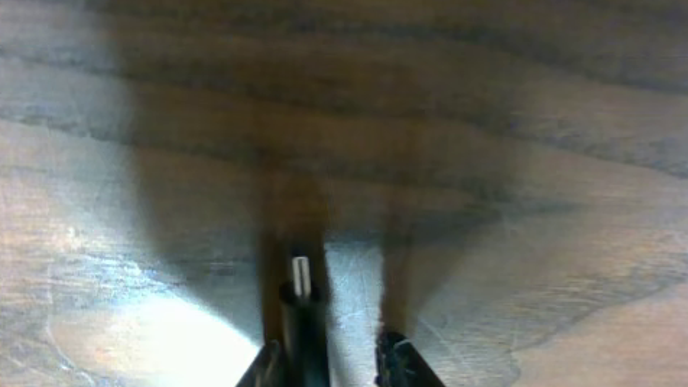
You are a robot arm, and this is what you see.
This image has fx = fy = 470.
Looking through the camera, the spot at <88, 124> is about 67 millimetres away.
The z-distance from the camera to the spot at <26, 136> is 67 millimetres.
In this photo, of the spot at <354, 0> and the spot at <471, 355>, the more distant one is the spot at <471, 355>.
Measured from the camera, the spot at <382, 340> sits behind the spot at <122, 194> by 21 millimetres.
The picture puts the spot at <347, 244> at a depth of 81 millimetres.
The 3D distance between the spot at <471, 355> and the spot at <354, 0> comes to 74 millimetres.
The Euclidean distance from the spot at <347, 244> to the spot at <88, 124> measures 45 millimetres.
